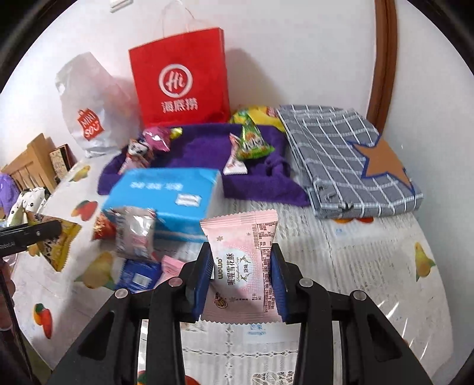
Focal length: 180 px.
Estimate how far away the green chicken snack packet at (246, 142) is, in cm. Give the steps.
True span ~ 5.8 cm
Endpoints: (235, 152), (260, 132)
Apparent span = sqrt((260 - 235)**2 + (152 - 132)**2) = 32 px
Distance from the camera = focal length * true span / apparent span = 180 * 5.8 / 32 = 32.6 cm
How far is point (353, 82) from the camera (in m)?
0.395
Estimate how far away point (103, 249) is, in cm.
21.0
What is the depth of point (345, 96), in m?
0.435
